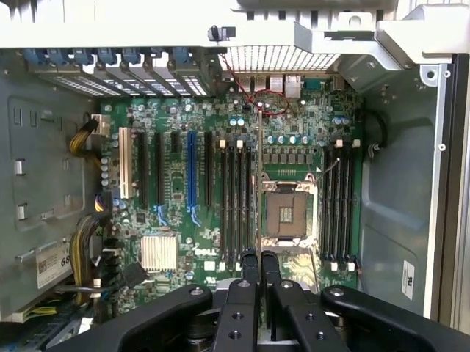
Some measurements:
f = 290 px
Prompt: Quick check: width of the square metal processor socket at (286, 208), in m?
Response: About 0.048 meters across.

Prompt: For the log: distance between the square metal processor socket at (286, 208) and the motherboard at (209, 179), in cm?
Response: roughly 10.2 centimeters

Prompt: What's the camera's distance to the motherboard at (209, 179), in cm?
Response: I'd estimate 35.7 centimeters.

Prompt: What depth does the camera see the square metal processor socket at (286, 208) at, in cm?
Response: About 35.8 centimeters from the camera.

